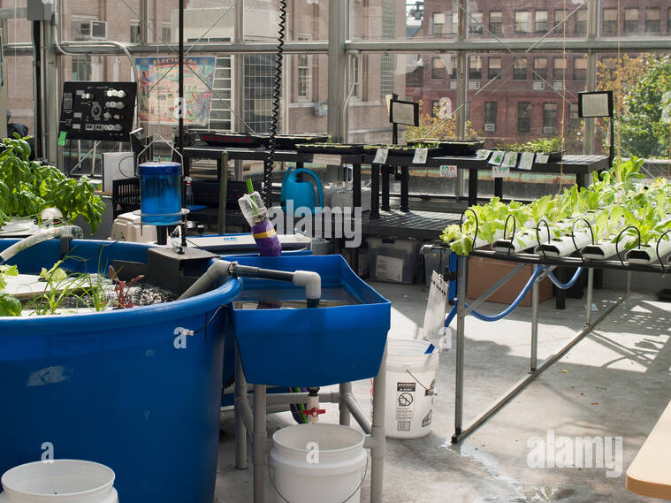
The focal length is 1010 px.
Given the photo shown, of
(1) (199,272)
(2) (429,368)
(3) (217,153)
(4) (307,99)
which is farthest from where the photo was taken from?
(4) (307,99)

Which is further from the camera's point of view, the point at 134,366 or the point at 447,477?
the point at 447,477

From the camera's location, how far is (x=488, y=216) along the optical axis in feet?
14.3

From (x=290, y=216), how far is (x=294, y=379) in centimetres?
430

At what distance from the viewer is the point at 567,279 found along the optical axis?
7454 mm

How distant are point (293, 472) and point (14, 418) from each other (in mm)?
889

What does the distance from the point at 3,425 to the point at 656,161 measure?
6535 mm

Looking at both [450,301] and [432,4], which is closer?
[450,301]

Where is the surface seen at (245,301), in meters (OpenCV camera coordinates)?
(-0.33, 0.18, 3.69)

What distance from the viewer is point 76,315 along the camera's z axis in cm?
271

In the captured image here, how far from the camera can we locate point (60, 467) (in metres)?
2.71

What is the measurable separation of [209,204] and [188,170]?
58cm

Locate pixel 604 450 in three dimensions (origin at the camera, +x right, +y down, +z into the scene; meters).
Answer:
(1.12, 0.83, 4.24)

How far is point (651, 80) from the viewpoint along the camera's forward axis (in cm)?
810

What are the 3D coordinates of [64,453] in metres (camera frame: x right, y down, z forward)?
(-0.75, 0.56, 2.79)

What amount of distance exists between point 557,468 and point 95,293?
6.57ft

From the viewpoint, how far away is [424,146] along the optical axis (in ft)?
25.9

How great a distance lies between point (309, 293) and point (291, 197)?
182 inches

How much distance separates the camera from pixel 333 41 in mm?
9255

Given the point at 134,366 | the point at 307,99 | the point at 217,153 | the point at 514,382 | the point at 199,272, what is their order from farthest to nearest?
the point at 307,99, the point at 217,153, the point at 514,382, the point at 199,272, the point at 134,366

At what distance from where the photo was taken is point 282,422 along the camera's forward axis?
4.57m

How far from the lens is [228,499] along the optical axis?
3701mm
